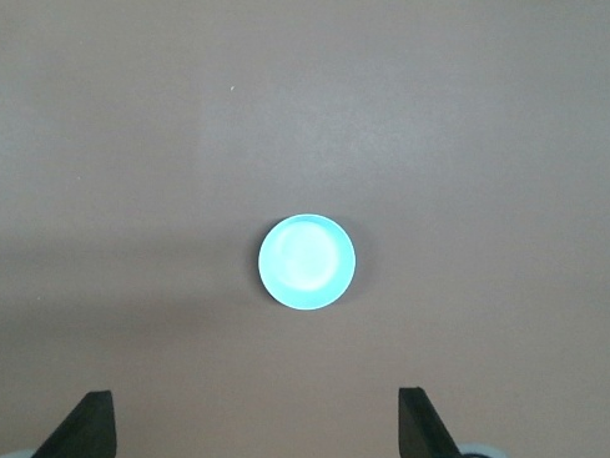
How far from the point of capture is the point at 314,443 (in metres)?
0.653

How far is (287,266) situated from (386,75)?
27.4 cm

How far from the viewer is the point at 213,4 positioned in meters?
0.583

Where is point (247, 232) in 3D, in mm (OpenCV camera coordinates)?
(-74, 5, 617)

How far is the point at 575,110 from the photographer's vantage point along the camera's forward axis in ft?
2.112

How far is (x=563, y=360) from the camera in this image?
68.1cm

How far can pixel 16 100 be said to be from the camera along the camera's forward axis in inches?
22.48

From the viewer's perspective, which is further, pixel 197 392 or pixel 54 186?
pixel 197 392

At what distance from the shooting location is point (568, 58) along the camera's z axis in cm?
63.5

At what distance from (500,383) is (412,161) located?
1.086ft

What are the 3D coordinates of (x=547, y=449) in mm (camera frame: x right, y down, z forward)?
(341, 311, 691)

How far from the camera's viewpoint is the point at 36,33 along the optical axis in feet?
1.858

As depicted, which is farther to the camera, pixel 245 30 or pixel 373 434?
pixel 373 434

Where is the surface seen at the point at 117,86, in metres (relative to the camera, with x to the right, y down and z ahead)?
(-0.231, -0.175, 0.582)

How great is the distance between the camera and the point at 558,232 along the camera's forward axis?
66.0 cm

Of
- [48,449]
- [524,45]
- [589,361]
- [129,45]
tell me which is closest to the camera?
[48,449]

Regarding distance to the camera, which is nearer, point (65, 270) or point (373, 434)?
point (65, 270)

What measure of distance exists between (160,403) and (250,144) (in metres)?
0.356

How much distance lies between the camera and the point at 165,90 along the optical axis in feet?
1.930

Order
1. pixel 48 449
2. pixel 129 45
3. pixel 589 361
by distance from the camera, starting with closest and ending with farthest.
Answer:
1. pixel 48 449
2. pixel 129 45
3. pixel 589 361

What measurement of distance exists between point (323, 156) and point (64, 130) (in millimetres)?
324

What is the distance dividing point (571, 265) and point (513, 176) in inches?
5.89
